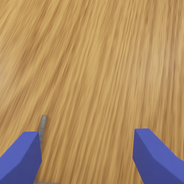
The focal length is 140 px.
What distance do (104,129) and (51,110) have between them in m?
0.061

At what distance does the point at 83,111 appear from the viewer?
0.528 ft

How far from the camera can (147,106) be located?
0.183 m

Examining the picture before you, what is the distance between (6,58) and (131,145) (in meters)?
0.168

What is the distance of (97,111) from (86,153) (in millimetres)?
46

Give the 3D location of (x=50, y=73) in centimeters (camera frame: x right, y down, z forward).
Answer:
(-4.7, -2.1, 16.4)

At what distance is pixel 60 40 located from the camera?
180 mm

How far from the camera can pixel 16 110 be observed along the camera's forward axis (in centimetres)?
14.4

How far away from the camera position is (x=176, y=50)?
224 millimetres

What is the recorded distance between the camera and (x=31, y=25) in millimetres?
175

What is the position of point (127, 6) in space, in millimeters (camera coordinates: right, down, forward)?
(55, -132, 225)

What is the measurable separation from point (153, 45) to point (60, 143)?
0.187 metres

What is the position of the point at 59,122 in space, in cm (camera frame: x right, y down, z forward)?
(-3.4, 3.2, 15.1)

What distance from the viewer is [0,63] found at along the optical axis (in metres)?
0.153

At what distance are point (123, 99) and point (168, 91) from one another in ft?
0.230

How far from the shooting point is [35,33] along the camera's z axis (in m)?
0.173

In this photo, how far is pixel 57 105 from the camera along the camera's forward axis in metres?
0.156

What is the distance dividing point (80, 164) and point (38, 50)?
133 mm
